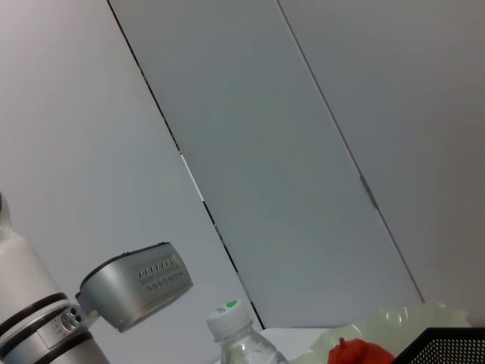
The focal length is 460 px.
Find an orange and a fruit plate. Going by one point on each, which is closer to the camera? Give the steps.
Orange: at (360, 353), depth: about 45.6 cm
Fruit plate: at (409, 314), depth: about 52.7 cm
Depths: 45.6 < 52.7
Answer: orange
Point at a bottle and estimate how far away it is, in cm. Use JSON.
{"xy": [228, 312], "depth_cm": 34.6}
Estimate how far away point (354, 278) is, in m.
0.671
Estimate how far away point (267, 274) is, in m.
0.840
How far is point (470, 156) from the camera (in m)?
0.476
